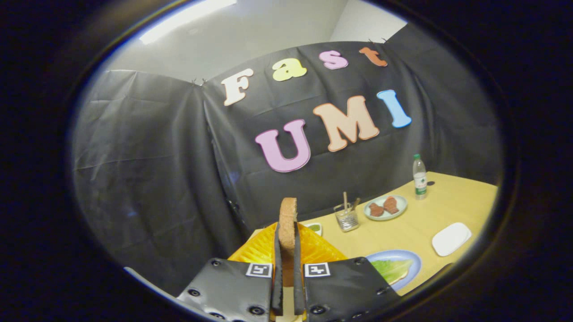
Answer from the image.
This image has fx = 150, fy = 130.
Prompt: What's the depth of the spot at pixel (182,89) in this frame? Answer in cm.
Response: I'd say 75.4 cm.

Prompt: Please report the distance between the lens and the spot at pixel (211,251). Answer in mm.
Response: I'd estimate 599 mm.

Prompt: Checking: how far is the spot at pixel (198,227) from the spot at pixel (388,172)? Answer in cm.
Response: About 118.1 cm.

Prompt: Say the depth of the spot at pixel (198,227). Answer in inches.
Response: 23.9 in.

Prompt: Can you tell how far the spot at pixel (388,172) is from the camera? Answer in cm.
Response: Looks like 79.8 cm.

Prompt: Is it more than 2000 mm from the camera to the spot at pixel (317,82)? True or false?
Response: false

